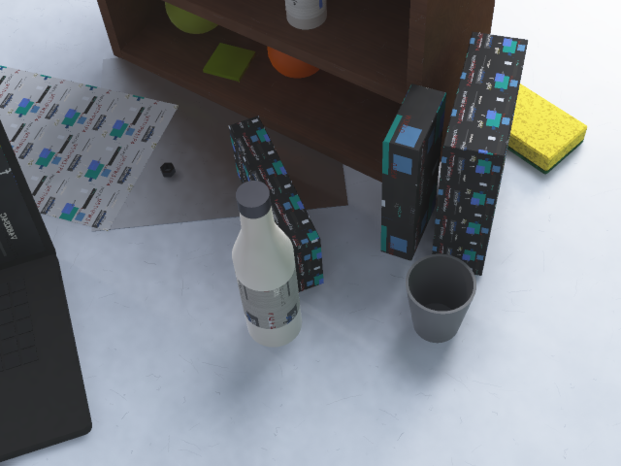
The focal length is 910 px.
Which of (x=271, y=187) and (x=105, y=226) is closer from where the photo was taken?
(x=271, y=187)

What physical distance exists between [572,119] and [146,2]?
0.580 metres

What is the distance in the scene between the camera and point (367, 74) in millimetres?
969

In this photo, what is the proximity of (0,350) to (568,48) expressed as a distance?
31.61 inches

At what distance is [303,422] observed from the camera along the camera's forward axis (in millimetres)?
923

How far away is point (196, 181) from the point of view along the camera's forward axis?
1109 millimetres

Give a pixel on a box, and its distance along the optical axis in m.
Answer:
[477, 147], 0.851 m

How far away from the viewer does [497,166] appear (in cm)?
85.7

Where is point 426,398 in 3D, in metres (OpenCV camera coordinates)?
(0.118, 0.169, 0.931)

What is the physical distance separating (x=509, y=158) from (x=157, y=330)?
46.6 cm

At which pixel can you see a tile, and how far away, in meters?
(229, 62), 1.193 meters

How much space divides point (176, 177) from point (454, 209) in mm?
366

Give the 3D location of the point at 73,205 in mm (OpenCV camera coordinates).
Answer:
(-288, -34, 1097)

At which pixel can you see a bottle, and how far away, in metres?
(265, 270), 0.856 metres

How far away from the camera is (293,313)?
93.9cm

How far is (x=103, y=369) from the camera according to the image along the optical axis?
96.9 centimetres

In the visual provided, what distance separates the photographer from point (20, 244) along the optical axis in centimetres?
102.2

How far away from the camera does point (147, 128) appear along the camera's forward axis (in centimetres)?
116.3
